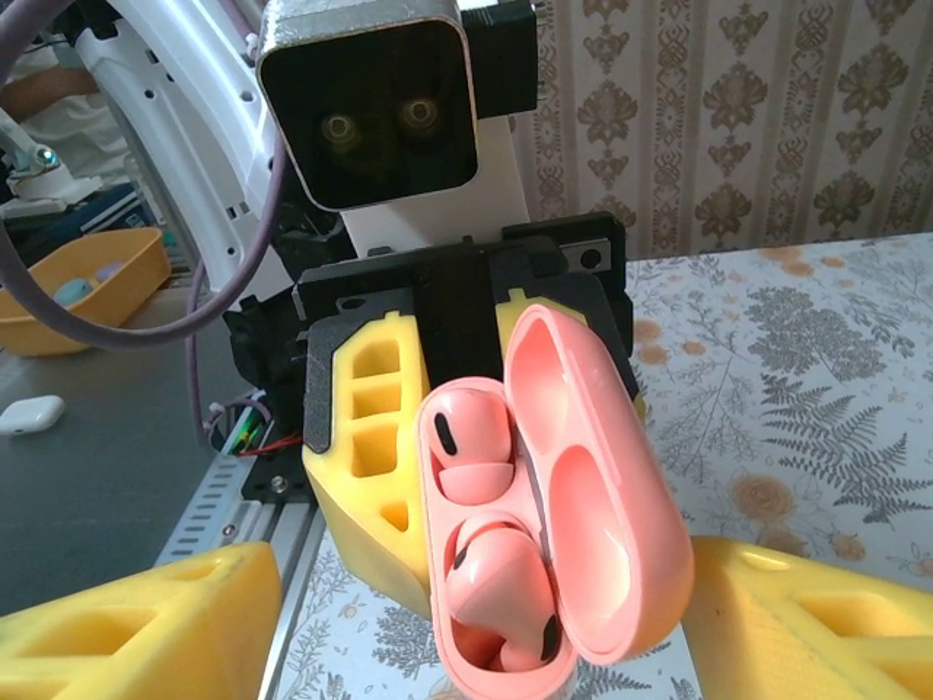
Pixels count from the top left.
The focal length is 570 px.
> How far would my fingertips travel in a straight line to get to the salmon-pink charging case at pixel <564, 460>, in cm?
2.4 cm
